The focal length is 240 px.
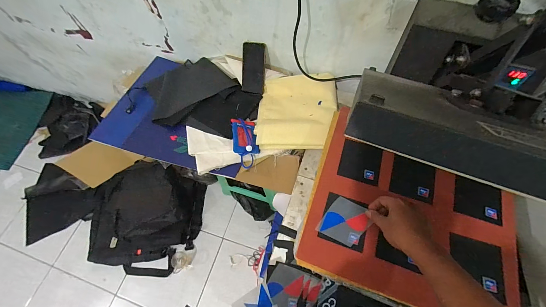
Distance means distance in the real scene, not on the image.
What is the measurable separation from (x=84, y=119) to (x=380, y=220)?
1909mm

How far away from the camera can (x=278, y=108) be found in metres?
0.77

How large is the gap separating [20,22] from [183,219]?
3.716 feet

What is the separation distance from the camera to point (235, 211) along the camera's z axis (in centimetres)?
126.3

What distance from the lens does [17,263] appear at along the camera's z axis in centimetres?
122.3

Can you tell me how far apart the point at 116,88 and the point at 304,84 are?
2.378 feet

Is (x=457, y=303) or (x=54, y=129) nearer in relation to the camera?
(x=457, y=303)

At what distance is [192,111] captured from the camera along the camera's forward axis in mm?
829

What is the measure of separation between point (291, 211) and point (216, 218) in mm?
754

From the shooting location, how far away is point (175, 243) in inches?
46.70

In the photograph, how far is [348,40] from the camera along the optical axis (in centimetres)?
67.6

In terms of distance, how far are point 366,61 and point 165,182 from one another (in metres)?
1.06

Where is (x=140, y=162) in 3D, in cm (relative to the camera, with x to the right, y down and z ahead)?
(-73.4, 4.9, 133.8)

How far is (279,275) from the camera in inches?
22.64

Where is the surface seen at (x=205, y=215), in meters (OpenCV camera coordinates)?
(-0.363, 0.333, 1.295)

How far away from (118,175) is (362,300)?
1316 millimetres

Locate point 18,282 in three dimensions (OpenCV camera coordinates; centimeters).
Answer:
(-124.2, 62.9, 117.8)

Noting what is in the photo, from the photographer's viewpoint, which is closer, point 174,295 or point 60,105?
point 174,295

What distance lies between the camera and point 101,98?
1.50 meters

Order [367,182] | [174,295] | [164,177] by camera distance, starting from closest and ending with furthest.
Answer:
[367,182] → [174,295] → [164,177]

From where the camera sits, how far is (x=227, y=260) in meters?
1.18

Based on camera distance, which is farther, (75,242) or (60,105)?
(60,105)

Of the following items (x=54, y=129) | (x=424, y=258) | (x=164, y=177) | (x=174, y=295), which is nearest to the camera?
(x=424, y=258)
